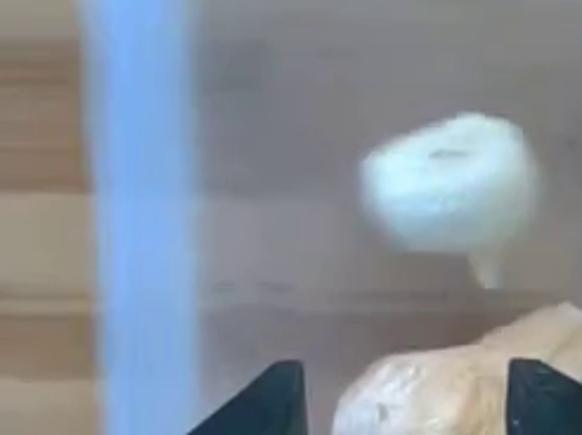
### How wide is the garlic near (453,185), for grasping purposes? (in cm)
Around 4 centimeters.

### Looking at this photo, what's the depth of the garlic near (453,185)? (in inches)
Around 7 inches.

